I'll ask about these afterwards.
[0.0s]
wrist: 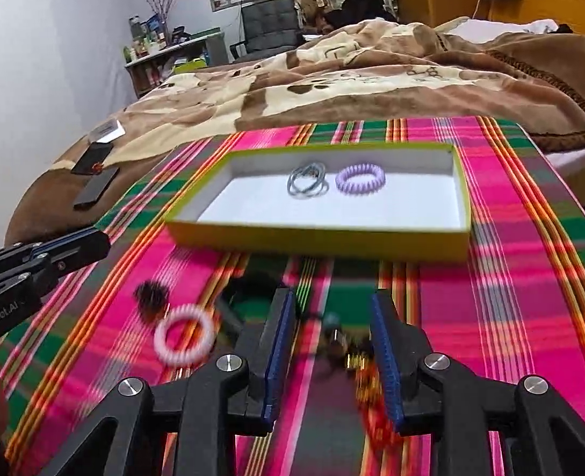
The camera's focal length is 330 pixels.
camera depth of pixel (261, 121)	0.76 meters.
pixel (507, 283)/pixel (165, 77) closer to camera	Pixel (507, 283).
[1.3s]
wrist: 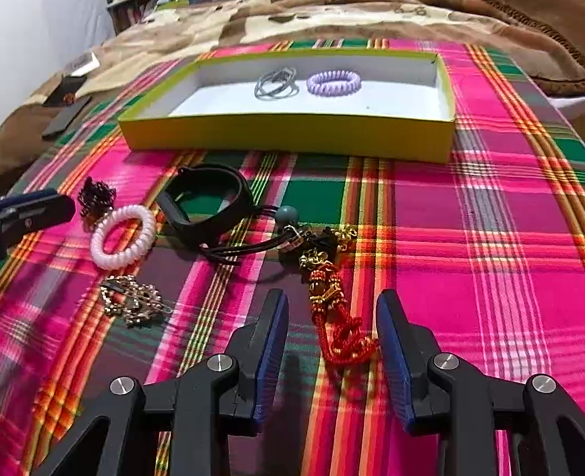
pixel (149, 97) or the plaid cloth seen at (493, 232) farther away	Pixel (149, 97).
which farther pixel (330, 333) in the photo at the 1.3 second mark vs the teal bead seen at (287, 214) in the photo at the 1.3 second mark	The teal bead seen at (287, 214) in the photo at the 1.3 second mark.
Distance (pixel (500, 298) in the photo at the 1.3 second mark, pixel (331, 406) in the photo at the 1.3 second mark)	0.09 meters.
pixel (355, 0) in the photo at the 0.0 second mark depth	2.06 meters.
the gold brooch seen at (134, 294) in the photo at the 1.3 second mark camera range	0.17 meters.
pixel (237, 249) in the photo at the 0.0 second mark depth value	0.31 meters.
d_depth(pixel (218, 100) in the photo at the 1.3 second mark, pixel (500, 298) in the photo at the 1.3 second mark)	0.19 meters.
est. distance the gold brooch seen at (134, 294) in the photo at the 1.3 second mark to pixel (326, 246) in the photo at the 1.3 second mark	0.11 meters.
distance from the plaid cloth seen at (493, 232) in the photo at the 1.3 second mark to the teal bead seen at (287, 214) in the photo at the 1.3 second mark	0.12 meters.
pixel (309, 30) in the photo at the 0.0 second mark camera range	2.20 meters.
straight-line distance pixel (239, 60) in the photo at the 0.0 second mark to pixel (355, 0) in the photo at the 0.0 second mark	1.04 meters.
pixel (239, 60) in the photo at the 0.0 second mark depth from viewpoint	2.11 meters.
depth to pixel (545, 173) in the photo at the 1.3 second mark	0.18 meters.
